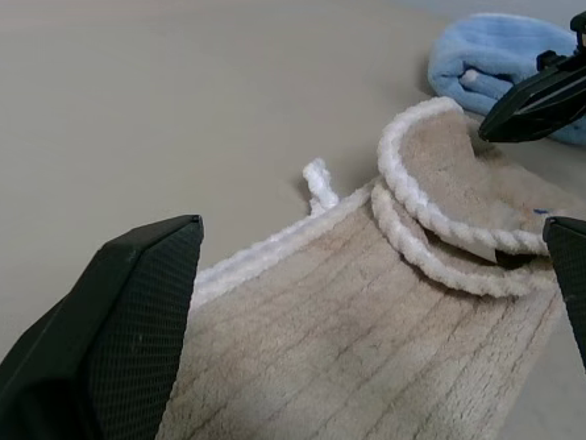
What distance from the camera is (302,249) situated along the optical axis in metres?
0.226

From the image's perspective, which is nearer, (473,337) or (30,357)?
(30,357)

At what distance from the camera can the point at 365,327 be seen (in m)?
0.196

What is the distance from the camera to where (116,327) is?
6.8 cm

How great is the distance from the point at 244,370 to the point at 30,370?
0.117m

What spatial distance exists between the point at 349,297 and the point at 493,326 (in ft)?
0.198

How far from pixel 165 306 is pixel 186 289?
12 mm

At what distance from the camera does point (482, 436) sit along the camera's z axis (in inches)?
6.92

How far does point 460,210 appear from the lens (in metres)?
0.260

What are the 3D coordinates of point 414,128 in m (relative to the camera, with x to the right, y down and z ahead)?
(0.064, -0.048, 0.267)

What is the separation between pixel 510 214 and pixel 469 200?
0.92 inches

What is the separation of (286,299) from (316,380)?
0.036m

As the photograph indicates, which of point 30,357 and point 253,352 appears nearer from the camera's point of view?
point 30,357

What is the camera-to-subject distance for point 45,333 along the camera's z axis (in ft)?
0.212

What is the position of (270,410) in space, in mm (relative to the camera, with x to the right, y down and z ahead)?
(-6, 58, 163)

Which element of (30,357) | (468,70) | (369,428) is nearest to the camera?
(30,357)

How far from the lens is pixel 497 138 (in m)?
0.274

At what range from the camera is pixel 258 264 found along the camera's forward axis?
8.48 inches

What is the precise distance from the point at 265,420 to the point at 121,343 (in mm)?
103

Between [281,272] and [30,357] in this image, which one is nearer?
[30,357]

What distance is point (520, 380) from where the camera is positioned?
0.656ft

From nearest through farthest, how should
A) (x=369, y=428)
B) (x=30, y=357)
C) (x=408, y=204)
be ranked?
(x=30, y=357) < (x=369, y=428) < (x=408, y=204)

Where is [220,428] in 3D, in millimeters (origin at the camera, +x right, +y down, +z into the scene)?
(-21, 61, 155)
